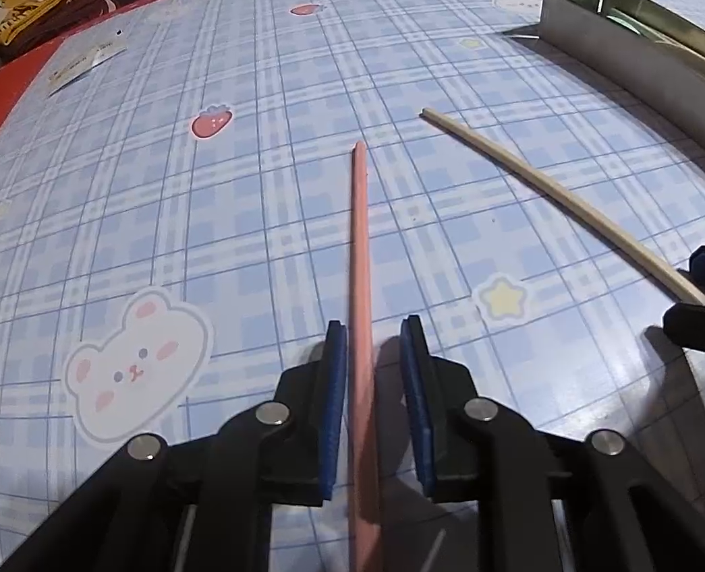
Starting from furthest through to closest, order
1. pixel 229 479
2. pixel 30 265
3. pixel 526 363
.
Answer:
pixel 30 265
pixel 526 363
pixel 229 479

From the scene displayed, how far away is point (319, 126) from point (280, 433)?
159mm

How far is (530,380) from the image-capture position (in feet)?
0.39

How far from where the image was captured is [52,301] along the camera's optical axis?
156 millimetres

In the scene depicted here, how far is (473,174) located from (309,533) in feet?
0.49

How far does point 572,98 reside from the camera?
0.19m

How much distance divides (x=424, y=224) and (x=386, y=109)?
78mm

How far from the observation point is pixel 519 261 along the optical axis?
14.3cm

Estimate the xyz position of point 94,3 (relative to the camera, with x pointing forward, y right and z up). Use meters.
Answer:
(0.503, -0.473, 0.480)

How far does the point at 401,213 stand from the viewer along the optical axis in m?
0.16

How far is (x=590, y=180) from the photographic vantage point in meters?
0.16

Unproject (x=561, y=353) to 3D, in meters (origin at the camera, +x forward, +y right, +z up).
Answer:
(0.123, 0.068, -0.024)

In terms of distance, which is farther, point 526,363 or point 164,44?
point 164,44

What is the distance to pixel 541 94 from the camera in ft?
0.64

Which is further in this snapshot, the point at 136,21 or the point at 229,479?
the point at 136,21

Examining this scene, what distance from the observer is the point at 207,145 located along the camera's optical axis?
7.79 inches

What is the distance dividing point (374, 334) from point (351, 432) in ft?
0.11

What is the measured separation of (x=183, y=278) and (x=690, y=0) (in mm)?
628

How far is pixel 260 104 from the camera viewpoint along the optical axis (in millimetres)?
212

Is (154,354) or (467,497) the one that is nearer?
(467,497)

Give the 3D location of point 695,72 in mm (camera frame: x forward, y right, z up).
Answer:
(139, 180, 105)

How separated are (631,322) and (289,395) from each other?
0.385 feet

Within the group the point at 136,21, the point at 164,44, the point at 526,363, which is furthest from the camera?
the point at 136,21
